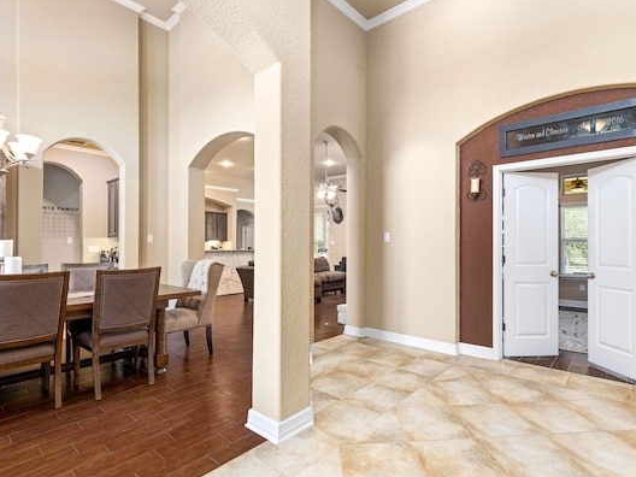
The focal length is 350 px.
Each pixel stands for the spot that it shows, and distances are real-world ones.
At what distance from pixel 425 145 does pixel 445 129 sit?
280mm

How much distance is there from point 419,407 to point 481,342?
159 centimetres

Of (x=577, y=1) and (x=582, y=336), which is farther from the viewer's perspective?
(x=582, y=336)

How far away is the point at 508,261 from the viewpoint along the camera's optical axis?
368cm

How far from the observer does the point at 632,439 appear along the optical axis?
2.11m

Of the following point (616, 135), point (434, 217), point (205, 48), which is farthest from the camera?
point (205, 48)

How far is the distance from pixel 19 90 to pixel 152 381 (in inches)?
156

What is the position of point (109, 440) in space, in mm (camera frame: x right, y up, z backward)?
(-1305, -1270, -2243)

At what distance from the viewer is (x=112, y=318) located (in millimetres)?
2885

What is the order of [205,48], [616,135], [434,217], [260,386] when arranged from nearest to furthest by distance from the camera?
[260,386] < [616,135] < [434,217] < [205,48]

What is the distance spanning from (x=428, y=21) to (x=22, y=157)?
4624mm

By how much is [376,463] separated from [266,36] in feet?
8.51

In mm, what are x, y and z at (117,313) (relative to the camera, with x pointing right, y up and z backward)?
(-1612, -612, -2902)

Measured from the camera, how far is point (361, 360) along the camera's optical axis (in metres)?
3.72

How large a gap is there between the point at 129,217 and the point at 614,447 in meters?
5.89

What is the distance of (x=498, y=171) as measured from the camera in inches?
145

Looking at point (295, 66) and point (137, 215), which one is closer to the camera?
point (295, 66)

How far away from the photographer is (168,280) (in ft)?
18.9

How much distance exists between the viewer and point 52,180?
313 inches

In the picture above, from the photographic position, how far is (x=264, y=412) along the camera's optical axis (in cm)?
228

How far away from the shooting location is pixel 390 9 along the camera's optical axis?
4.46 metres

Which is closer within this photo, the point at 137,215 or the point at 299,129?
the point at 299,129

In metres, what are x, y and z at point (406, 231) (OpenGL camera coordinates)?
(1.13, 0.08, -4.35)
